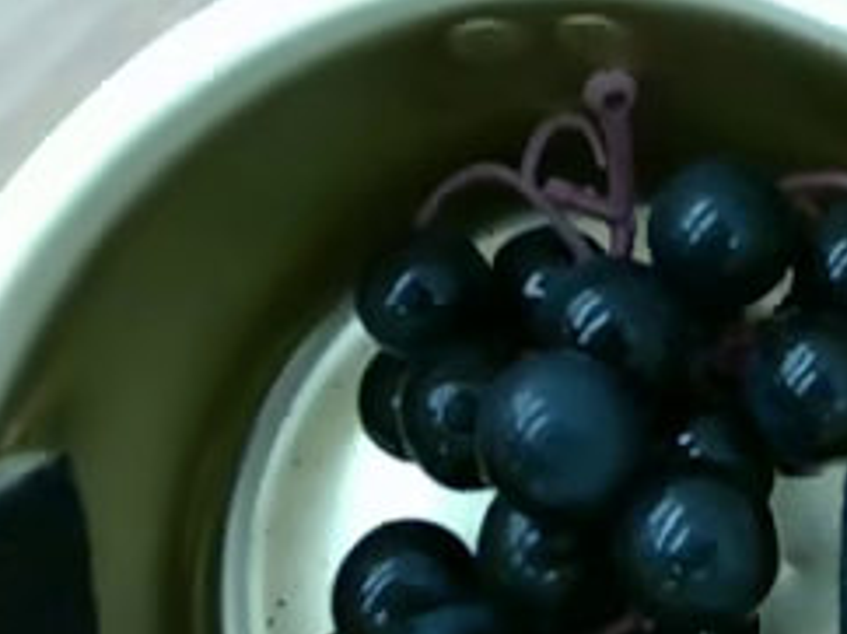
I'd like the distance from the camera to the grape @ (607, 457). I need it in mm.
150 millimetres
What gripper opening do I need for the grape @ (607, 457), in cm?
1.9 centimetres
